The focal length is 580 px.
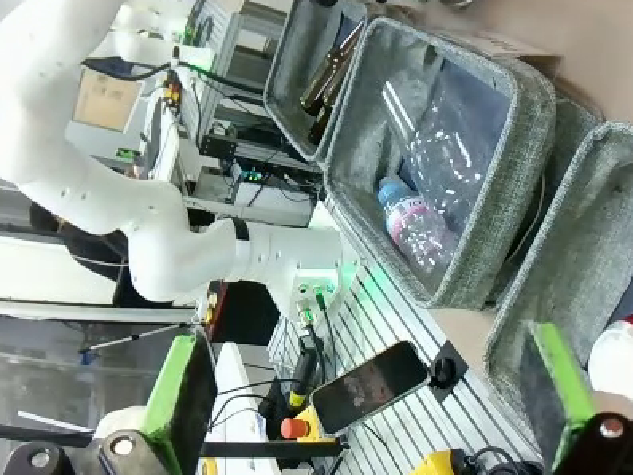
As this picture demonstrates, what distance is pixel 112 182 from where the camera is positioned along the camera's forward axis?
0.86 meters

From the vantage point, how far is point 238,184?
2.51m

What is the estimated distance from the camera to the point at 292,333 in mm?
1207

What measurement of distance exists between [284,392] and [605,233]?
0.90m

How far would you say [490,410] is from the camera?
0.71 m

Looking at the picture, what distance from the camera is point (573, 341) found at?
0.43 meters

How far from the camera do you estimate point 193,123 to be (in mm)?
2337

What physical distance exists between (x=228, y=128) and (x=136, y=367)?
2.05 meters

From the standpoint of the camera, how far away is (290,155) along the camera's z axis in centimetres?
259.7

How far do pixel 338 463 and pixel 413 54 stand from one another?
73.7 centimetres

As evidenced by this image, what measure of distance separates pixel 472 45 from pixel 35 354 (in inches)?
142.58

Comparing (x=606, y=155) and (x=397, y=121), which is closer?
(x=606, y=155)

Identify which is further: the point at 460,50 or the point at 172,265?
the point at 172,265

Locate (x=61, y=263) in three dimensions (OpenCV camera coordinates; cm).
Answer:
(-186.3, 21.5, 394.0)

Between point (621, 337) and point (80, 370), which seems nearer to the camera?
point (621, 337)

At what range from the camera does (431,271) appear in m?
0.57

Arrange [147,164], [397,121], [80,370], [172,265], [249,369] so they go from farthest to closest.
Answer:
1. [80,370]
2. [147,164]
3. [249,369]
4. [172,265]
5. [397,121]

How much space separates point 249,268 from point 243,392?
308 mm

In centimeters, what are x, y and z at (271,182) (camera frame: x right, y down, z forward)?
(-19.8, -24.1, 252.9)

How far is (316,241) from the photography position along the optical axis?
110.3 cm

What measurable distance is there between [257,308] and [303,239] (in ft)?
4.61

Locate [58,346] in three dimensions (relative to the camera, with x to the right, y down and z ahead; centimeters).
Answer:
(-171.9, 74.5, 354.5)

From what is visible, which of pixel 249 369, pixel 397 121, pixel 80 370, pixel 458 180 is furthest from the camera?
pixel 80 370
